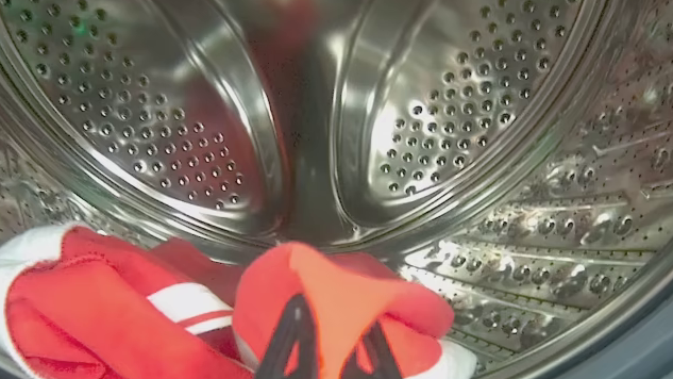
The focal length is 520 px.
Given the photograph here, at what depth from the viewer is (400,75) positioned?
427 mm

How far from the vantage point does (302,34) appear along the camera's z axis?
1.295ft

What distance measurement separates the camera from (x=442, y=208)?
473 mm

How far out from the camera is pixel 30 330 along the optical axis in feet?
0.60

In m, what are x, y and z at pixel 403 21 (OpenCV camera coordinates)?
(0.051, -0.128, 0.408)

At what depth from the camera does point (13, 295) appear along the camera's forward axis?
0.589 feet

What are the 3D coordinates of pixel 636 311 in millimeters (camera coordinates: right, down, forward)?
(108, 44, 187)

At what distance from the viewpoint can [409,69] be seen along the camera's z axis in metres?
0.43

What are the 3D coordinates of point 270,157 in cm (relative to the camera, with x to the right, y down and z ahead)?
(-5.6, -2.7, 44.5)

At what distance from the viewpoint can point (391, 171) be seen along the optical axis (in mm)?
459

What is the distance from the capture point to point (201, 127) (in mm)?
425

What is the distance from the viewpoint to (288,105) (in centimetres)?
42.4
